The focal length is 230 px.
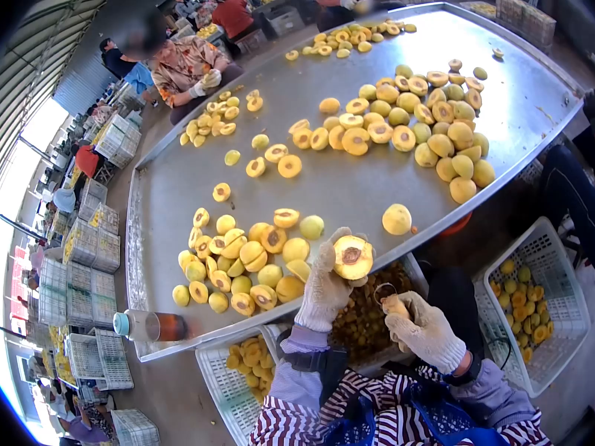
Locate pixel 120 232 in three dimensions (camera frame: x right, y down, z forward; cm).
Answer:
(-187.0, 10.4, 189.0)

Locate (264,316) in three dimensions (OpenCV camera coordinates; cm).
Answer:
(-7.9, 21.9, 50.2)

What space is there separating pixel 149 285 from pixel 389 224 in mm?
917

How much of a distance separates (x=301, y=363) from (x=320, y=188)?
0.433 meters

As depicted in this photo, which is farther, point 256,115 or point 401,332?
point 256,115

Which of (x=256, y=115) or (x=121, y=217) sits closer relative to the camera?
(x=256, y=115)

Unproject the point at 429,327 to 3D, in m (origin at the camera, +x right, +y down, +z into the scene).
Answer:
(0.164, 0.132, 0.231)

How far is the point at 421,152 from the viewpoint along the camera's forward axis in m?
0.498

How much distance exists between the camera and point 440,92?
507mm

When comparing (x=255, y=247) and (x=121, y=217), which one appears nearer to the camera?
(x=255, y=247)

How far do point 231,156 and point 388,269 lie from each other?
2.233 ft

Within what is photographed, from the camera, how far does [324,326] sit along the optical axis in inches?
13.13

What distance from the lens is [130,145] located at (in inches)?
93.10

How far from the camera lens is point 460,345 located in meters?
0.215

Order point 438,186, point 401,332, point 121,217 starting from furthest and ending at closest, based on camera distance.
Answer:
point 121,217
point 438,186
point 401,332

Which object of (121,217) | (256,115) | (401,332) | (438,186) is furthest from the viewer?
(121,217)

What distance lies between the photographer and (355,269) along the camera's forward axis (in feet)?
1.118

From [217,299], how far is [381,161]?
1.932 ft

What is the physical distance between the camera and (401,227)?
46.7 centimetres

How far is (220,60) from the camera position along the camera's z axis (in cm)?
104.3

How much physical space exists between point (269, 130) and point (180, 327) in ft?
2.466

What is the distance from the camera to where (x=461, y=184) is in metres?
0.426

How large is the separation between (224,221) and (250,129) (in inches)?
15.64
